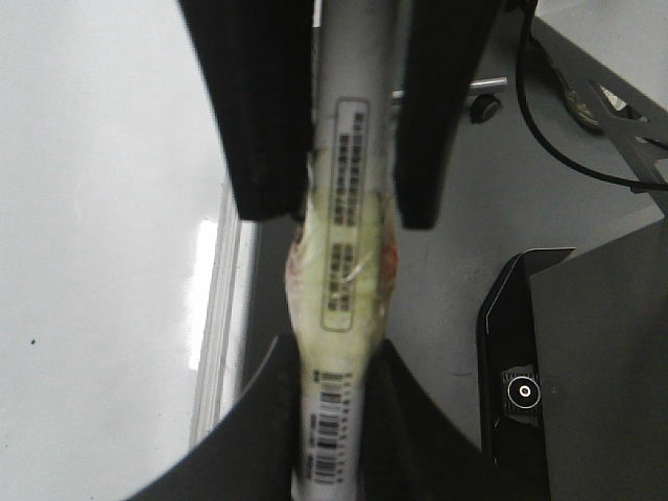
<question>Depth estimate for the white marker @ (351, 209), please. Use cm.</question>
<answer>8.3 centimeters</answer>
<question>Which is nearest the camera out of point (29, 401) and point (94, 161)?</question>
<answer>Point (29, 401)</answer>
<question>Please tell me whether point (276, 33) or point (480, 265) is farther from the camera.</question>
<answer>Point (480, 265)</answer>
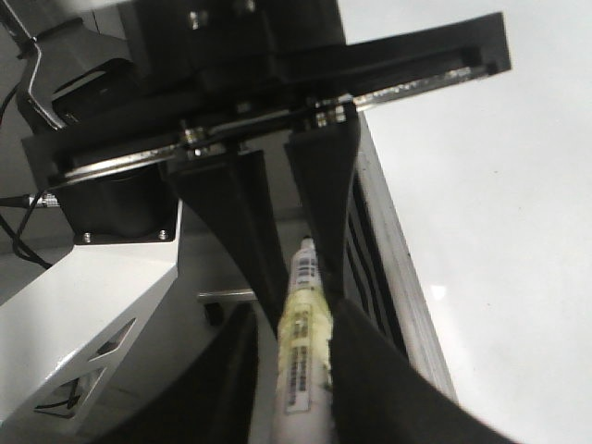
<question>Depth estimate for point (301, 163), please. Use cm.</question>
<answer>14.2 centimeters</answer>
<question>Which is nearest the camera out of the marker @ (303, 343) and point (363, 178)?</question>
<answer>The marker @ (303, 343)</answer>
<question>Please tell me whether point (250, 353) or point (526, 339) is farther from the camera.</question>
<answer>Point (526, 339)</answer>
